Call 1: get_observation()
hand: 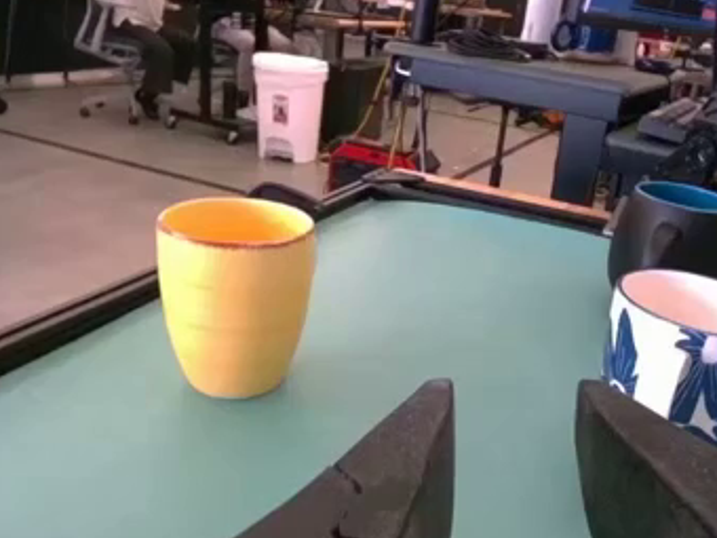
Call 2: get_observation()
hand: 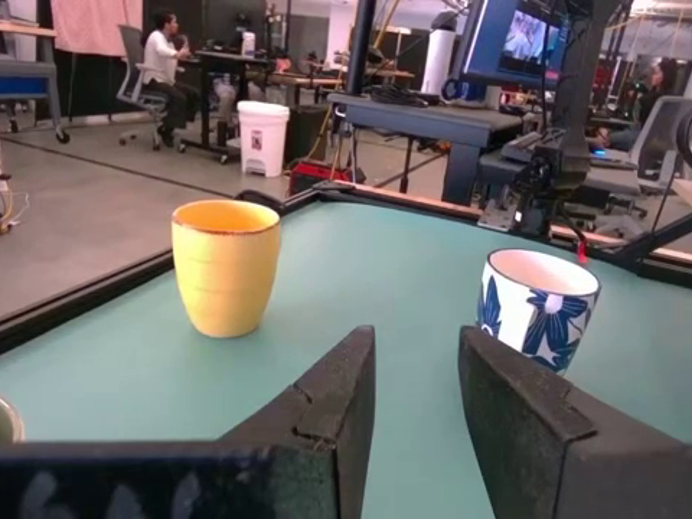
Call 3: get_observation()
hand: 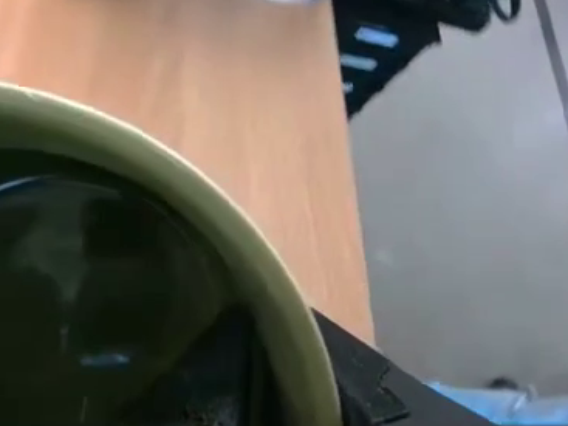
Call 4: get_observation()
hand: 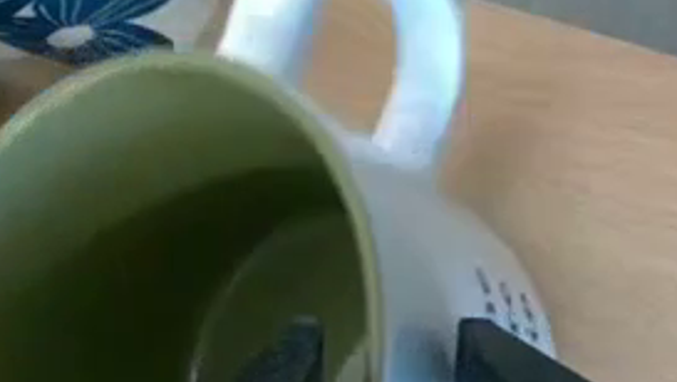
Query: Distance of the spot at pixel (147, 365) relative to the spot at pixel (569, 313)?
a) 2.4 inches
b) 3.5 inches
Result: b
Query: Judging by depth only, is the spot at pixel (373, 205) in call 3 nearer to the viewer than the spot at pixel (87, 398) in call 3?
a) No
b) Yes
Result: a
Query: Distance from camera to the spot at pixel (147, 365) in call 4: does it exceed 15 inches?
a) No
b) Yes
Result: a
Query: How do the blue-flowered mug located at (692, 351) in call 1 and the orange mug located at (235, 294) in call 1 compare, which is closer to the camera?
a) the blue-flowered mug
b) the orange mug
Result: a
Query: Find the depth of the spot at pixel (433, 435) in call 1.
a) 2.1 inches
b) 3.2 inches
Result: b
